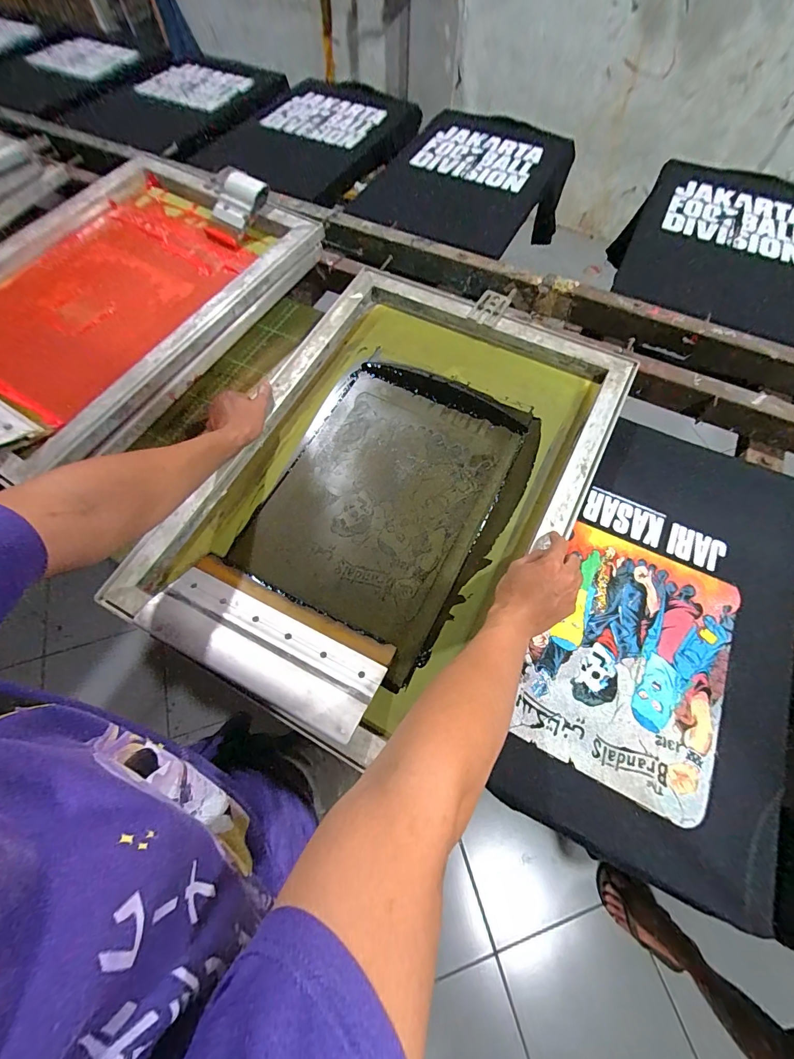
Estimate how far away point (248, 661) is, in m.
0.476
